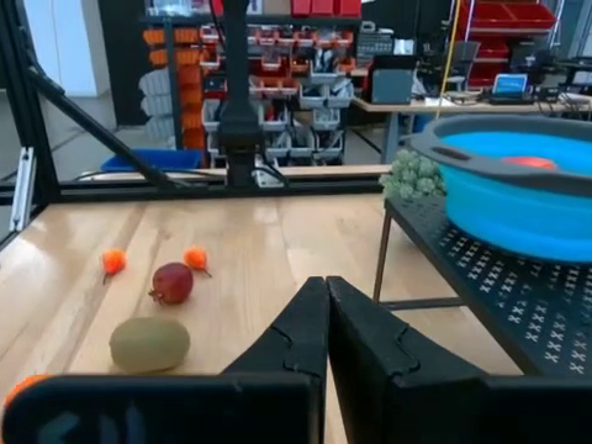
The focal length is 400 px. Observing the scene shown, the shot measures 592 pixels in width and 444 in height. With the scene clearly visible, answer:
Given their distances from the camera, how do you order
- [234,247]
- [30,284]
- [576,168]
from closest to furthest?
[576,168] → [30,284] → [234,247]

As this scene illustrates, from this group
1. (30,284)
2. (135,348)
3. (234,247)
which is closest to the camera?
(135,348)

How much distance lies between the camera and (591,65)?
14.372ft

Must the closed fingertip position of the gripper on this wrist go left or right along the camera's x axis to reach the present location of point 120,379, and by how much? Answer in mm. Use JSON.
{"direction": "left", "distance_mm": 23}

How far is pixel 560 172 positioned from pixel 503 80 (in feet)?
8.992

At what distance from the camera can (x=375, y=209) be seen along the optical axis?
2.435 ft

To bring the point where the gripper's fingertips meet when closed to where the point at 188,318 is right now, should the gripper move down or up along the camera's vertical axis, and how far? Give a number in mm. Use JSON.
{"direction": "down", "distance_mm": 90}

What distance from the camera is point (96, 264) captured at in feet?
1.770

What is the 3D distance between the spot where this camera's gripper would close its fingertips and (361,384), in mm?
40

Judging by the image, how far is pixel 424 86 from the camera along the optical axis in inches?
104.91

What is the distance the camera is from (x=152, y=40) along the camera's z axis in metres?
2.517

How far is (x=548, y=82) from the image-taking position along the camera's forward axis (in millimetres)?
3221

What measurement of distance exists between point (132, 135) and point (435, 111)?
307.4 centimetres

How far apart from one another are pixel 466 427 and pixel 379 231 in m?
0.631

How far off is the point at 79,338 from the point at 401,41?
4.721 m

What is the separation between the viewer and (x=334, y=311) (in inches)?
3.33

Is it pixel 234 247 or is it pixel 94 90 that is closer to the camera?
pixel 234 247

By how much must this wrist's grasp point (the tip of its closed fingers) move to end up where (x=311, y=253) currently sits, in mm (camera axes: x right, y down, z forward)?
(15, 27, 475)

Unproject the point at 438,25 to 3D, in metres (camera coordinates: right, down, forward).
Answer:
(1.658, -2.297, 4.667)

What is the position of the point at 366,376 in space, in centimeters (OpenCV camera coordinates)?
(1.2, 2.6, 6.8)

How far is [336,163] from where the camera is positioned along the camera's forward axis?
250.2 cm

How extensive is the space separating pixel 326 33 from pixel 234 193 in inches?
69.44

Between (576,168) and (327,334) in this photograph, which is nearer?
(327,334)

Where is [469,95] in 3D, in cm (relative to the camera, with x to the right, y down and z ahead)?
(116.5, -85.2, 270.2)

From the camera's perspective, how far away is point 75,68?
4.845 m

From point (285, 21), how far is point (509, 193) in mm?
2176

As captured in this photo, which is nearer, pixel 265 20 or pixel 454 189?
pixel 454 189
